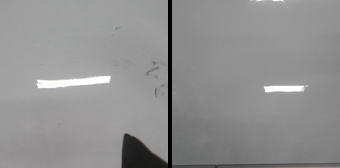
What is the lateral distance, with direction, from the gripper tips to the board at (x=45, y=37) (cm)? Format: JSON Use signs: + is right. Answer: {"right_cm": -1.7}
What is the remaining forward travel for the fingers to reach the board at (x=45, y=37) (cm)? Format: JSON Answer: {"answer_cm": 27.6}
